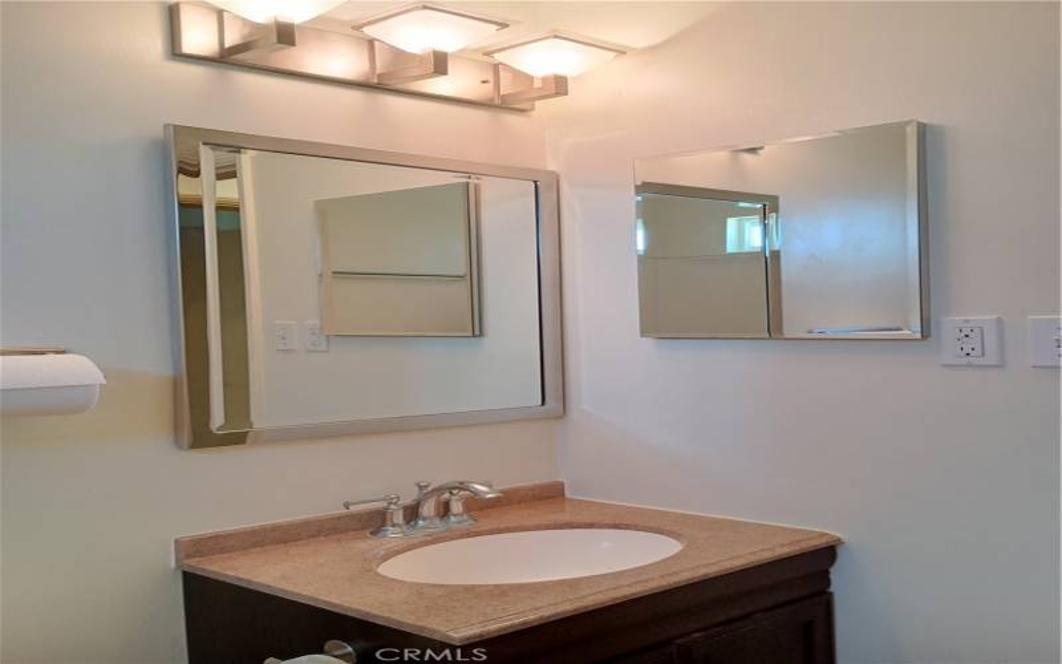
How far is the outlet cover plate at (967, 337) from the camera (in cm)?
187.9
